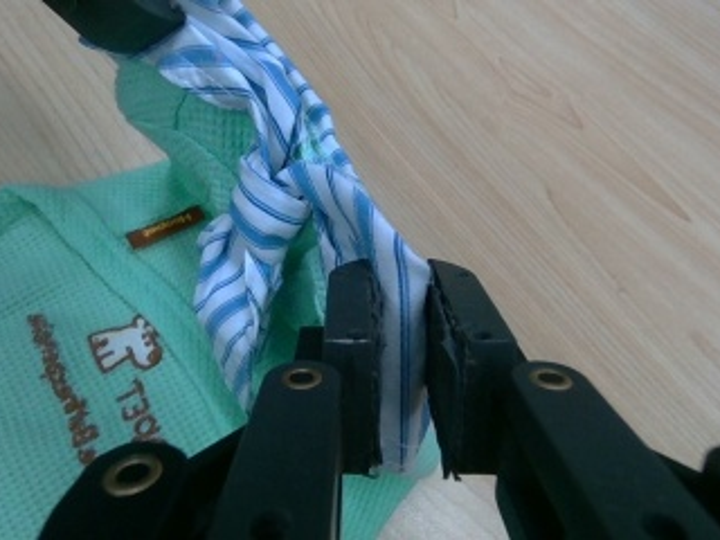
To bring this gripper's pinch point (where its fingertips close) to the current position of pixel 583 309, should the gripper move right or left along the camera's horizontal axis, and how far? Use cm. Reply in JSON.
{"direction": "right", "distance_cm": 8.9}

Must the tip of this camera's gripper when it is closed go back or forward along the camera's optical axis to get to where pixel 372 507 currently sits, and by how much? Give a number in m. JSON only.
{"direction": "forward", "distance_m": 0.052}

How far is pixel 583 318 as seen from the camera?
211 mm

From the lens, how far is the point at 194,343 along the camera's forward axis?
178mm

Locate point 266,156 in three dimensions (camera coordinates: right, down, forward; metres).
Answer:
(-0.019, -0.023, 0.099)

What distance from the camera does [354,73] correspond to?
25.6cm

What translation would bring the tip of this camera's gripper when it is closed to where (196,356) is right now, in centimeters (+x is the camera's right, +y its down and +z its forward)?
(-6.7, 2.5, 6.4)

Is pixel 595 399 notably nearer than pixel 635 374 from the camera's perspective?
Yes

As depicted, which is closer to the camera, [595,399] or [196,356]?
[595,399]

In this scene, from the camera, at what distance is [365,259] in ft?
0.291

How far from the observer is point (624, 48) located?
29.9 centimetres

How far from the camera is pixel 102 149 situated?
215mm

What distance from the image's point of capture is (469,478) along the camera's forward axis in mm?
175

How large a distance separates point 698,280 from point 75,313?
269mm

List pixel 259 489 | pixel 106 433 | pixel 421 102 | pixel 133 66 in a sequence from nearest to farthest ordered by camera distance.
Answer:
1. pixel 259 489
2. pixel 133 66
3. pixel 106 433
4. pixel 421 102

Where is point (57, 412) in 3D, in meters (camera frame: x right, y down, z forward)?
(-0.103, 0.049, 0.165)

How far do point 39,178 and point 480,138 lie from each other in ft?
0.668

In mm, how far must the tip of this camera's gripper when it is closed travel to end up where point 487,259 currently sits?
116

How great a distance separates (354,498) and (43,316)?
0.425ft

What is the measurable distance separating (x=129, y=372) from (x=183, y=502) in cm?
13.3

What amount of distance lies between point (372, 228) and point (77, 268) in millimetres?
148

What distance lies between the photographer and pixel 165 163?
21.1cm

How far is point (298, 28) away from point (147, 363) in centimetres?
19.4

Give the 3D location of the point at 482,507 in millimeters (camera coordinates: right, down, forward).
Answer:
(43, 83, 172)

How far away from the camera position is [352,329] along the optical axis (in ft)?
0.229

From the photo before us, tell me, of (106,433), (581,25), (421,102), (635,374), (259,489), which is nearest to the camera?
(259,489)
